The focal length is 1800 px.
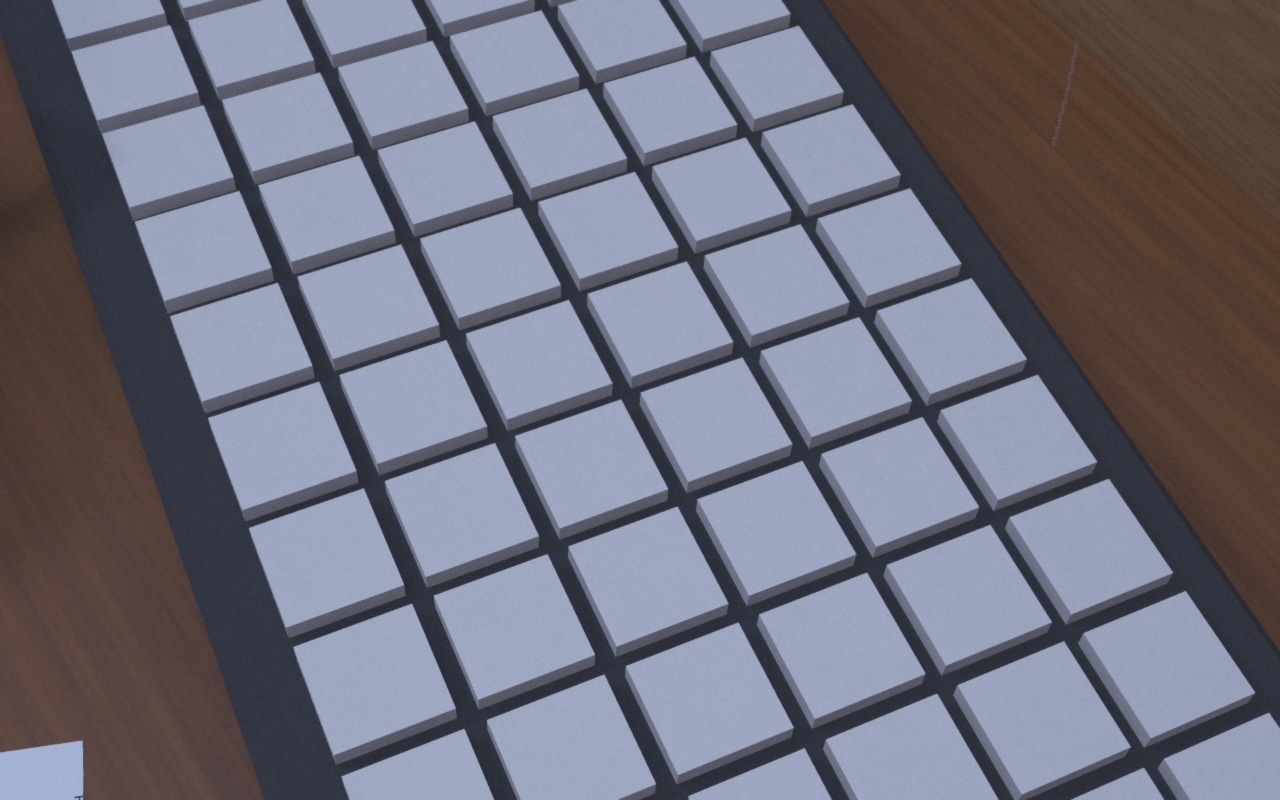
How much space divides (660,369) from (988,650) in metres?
0.06

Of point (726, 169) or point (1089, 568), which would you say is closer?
point (1089, 568)

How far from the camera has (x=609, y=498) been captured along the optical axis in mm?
243

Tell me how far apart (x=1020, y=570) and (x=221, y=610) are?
10.7 cm

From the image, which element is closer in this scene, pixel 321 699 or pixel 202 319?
pixel 321 699

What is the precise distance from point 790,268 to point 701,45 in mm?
49

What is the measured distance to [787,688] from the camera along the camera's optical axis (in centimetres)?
23.2

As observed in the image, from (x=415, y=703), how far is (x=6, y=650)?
0.204 feet

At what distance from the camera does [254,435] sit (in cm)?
24.7

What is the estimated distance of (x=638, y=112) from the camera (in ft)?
0.93

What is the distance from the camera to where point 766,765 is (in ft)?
0.73

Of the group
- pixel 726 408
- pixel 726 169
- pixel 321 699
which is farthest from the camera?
pixel 726 169

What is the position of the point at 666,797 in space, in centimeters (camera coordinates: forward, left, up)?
(22.3, -0.3, -4.9)

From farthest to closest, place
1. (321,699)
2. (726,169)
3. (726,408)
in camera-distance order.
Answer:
(726,169) > (726,408) > (321,699)

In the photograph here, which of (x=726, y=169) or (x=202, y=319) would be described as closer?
(x=202, y=319)

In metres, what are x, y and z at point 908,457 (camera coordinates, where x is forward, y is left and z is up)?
(0.249, -0.037, -0.008)

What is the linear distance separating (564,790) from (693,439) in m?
0.05

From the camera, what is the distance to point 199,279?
0.26 m

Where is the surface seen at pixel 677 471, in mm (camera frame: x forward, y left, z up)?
(249, -5, -10)

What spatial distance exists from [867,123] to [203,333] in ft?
0.36

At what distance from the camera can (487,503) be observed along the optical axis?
0.24 metres

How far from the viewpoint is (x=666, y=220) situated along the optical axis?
275mm

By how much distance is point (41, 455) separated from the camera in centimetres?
26.4
